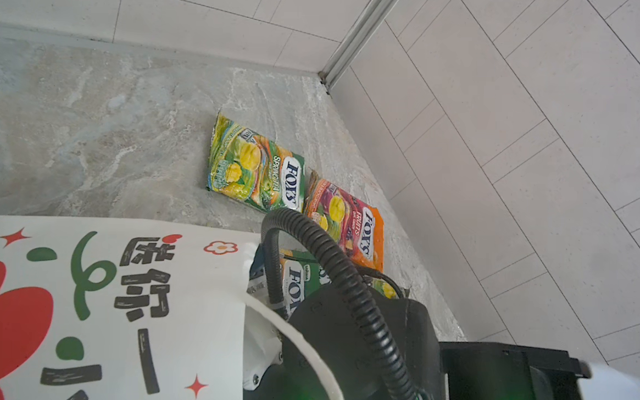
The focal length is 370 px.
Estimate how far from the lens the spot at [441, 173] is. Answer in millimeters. Somewhere near 750 mm.
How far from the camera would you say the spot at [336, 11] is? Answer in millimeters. It's about 767 mm away.
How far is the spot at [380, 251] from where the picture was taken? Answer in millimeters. Its depth is about 658 mm.
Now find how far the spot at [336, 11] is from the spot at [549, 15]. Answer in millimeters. About 390 mm, straight-line.
